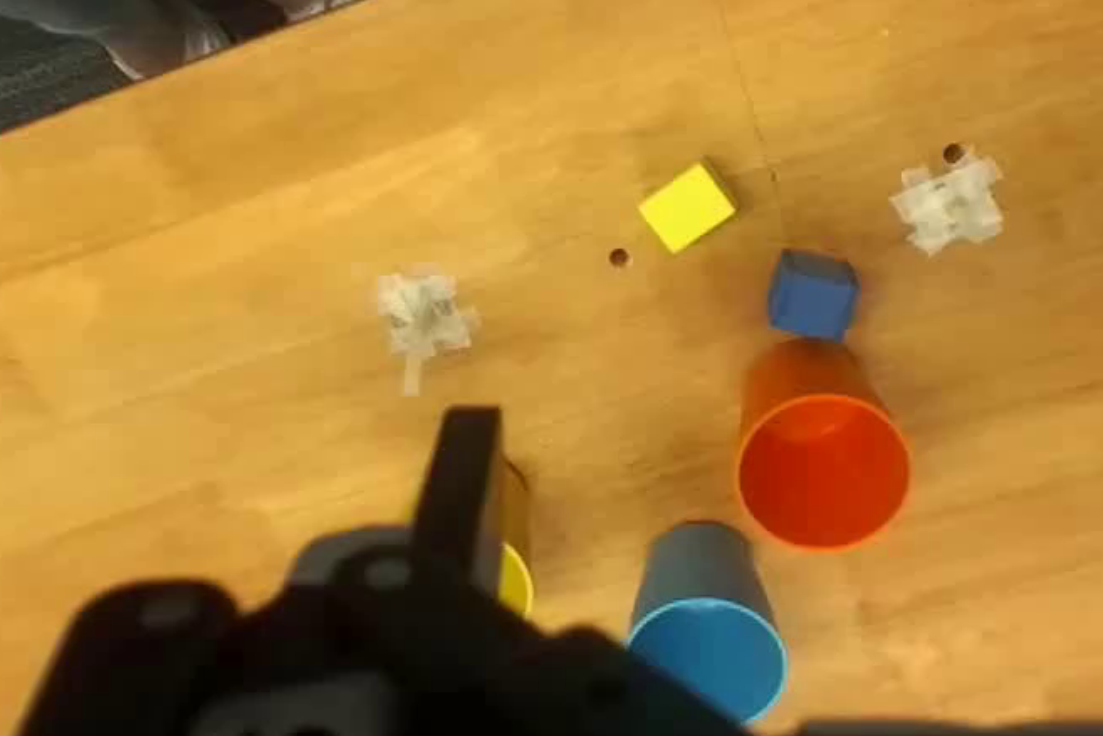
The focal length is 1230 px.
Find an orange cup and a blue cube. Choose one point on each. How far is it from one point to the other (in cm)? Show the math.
Orange cup: at (820, 456), depth ≈ 60.6 cm
Blue cube: at (813, 279), depth ≈ 55.3 cm
Gap across the image ≈ 8.7 cm
Depth gap = 60.6 - 55.3 = 5.3 cm
Straight-line distance = √(gap across the image² + depth gap²) = √(8.7² + 5.3²) = 10.2 cm
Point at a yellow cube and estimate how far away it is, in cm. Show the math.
Pixel: (694, 204)
Edge pixels: (655, 231), (721, 185)
Size in the image = √((721 - 655)² + (231 - 185)²) = 80 px
Actual size ≈ 3.6 cm
Depth = focal length × actual size / size in the image = 1230 × 3.6 / 80 = 55.4 cm
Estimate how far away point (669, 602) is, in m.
0.58
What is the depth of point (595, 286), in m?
0.59
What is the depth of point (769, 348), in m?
0.60
